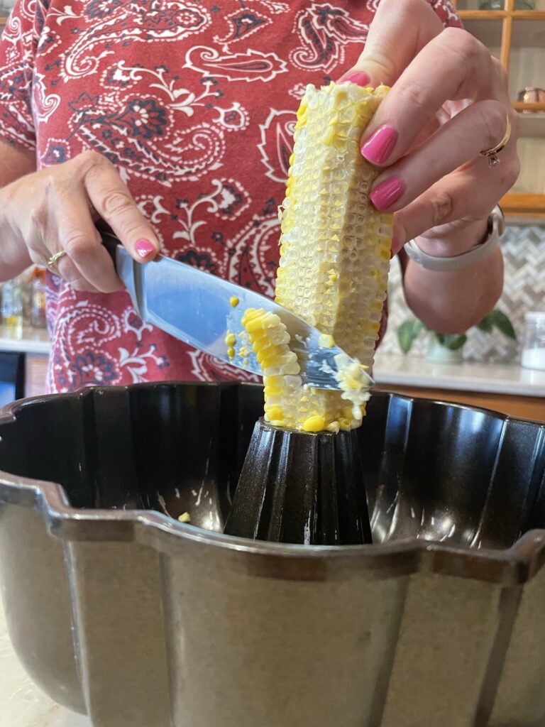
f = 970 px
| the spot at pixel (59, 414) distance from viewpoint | 401 mm |
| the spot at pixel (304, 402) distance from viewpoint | 373 mm |
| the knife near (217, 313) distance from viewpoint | 388 mm |
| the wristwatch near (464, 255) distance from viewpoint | 539 mm |
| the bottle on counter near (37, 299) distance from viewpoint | 1452 mm |
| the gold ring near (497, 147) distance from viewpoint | 427 mm |
